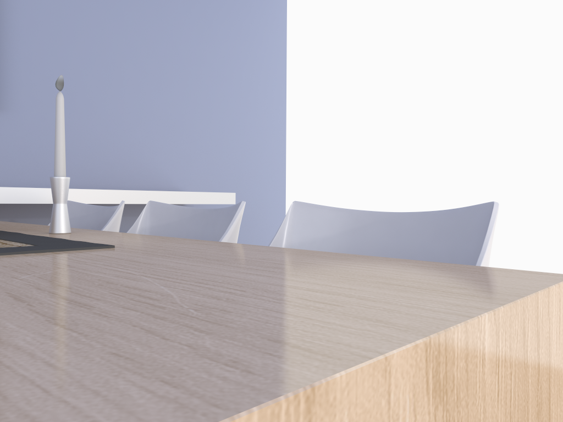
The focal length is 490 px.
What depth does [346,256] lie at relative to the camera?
25.3 inches

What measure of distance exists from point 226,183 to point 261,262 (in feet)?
8.67

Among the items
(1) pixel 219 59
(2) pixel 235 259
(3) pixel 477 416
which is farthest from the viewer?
(1) pixel 219 59

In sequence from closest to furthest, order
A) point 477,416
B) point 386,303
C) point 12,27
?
point 477,416 < point 386,303 < point 12,27

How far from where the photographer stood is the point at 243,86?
10.7ft

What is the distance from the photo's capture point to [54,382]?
0.19 meters

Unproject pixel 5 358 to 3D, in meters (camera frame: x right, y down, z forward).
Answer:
(-0.12, 0.07, 0.22)

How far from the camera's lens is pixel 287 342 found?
0.25 meters

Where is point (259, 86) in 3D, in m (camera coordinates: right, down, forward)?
(-0.15, -0.86, 3.37)

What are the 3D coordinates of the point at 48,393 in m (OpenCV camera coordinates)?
(-0.08, 0.07, 0.18)

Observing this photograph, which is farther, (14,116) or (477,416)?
(14,116)

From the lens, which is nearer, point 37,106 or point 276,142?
point 37,106

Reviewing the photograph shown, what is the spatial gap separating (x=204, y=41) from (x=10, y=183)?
1.44m

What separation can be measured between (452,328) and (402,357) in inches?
2.2

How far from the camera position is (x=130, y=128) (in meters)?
2.68

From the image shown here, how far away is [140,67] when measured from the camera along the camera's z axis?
8.91 ft

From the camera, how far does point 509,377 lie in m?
0.34

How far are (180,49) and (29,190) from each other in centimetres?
140

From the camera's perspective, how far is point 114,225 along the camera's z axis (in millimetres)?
1561

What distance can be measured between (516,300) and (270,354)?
0.22 metres

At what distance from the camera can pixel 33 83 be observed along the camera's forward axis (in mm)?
2315

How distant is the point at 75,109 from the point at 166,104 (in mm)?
543

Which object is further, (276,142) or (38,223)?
(276,142)
